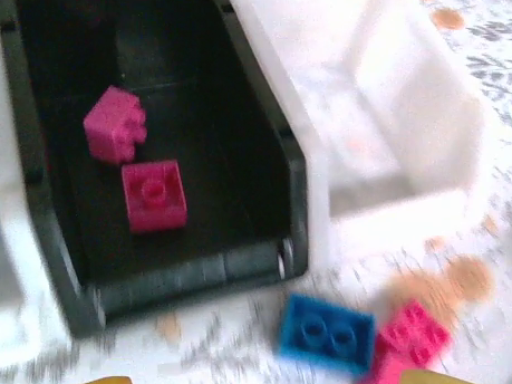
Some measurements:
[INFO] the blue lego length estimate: 5.1 cm
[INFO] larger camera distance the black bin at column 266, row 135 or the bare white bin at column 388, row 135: the bare white bin
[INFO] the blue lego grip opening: 3.2 cm
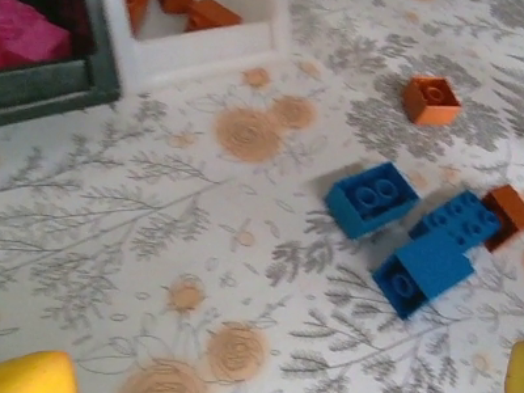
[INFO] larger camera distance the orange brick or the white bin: the orange brick
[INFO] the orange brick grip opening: 4.1 cm
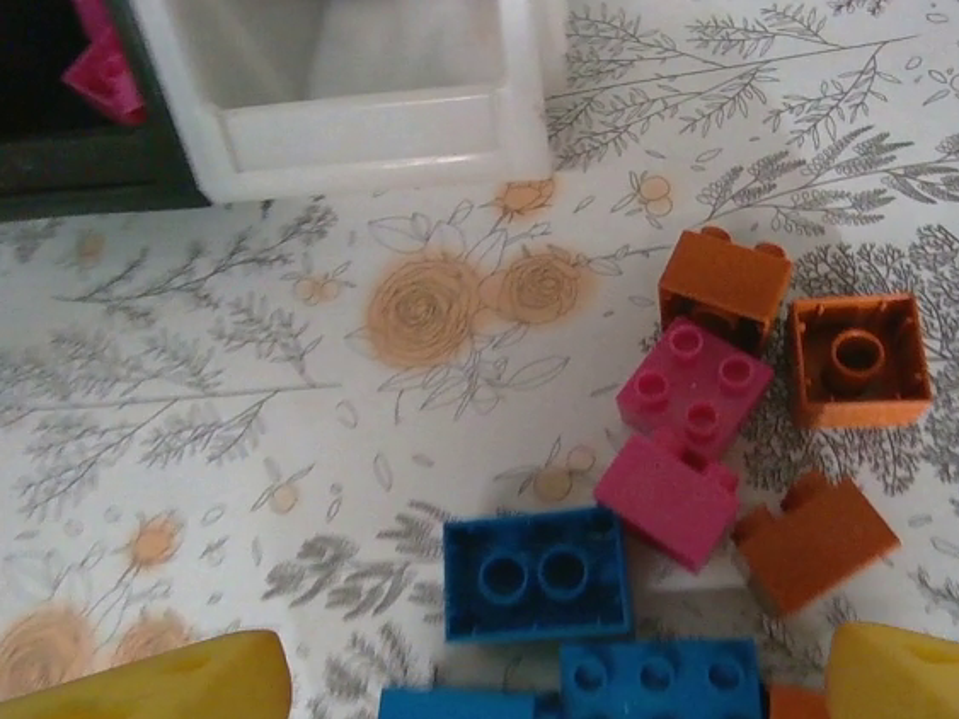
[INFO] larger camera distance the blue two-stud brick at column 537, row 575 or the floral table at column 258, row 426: the floral table
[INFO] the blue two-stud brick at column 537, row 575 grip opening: 3.1 cm
